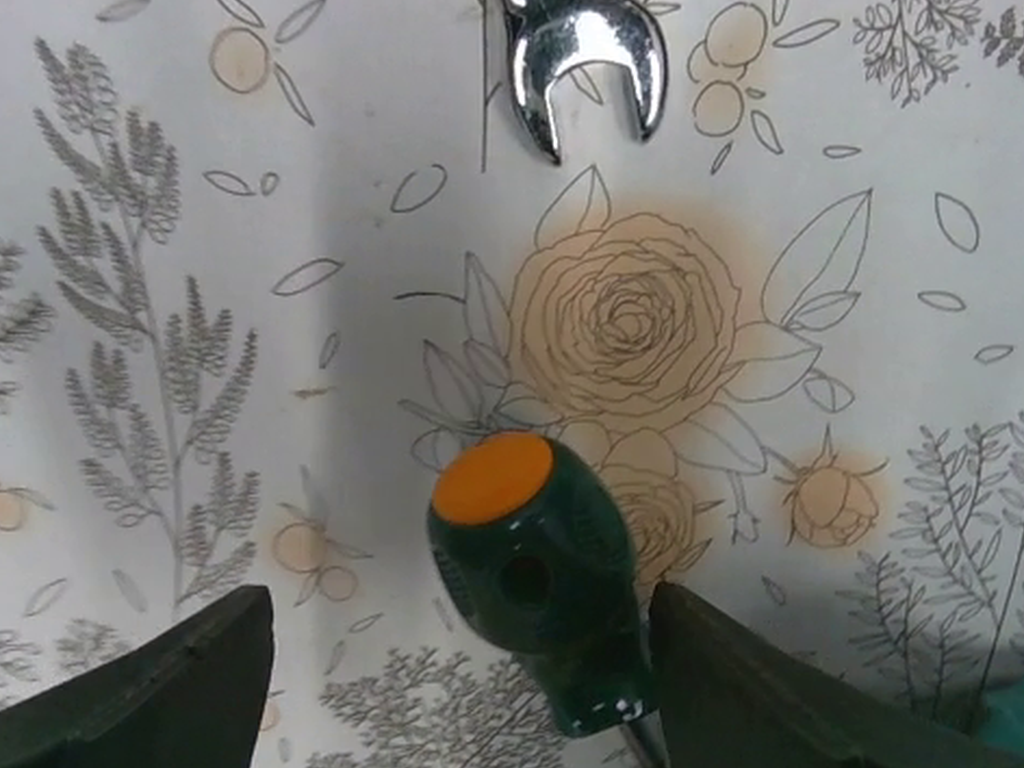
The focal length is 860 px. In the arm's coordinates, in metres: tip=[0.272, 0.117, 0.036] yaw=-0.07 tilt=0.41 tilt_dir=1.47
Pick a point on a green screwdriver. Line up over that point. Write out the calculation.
Green screwdriver: at (526, 526)
Going straight down, the gripper lands at: (459, 600)
Error right in the image ≈ 0.011 m
Error up in the image ≈ 0.018 m
Image right, in the arm's axes = (cos(yaw), sin(yaw)) = (cos(-0.07), sin(-0.07)) = (0.998, -0.070)
Image up, in the arm's axes = (-sin(yaw), cos(yaw)) = (0.070, 0.998)
Move = error right × image right + error up × image up = 0.011 × (0.998, -0.070) + 0.018 × (0.070, 0.998) = (0.012, 0.017) m
Target = tip + move = (0.272, 0.117) + (0.012, 0.017) = (0.284, 0.134) m
Distance to move = √(0.012² + 0.017²) = 0.021 m
Lined up already (within 0.02 m)? 0.021 ≥ 0.02, so no
